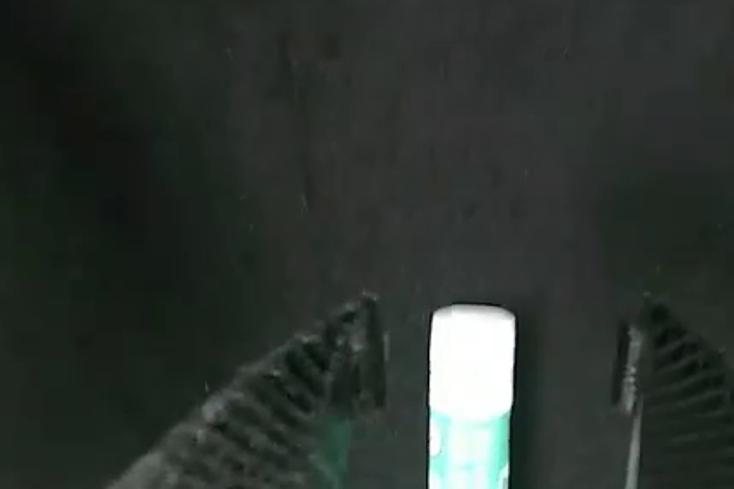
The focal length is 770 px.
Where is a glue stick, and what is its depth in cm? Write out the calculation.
Pixel: (469, 483)
Edge pixels: (428, 468), (508, 471)
Span in pixels = sqrt((508 - 428)^2 + (471 - 468)^2) = 80 px
True span ≈ 2.1 cm
Distance from the camera = focal length * true span / span in pixels = 770 * 2.1 / 80 = 20.2 cm
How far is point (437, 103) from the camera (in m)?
0.201
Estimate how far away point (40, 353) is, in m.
0.209
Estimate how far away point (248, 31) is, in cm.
20.2
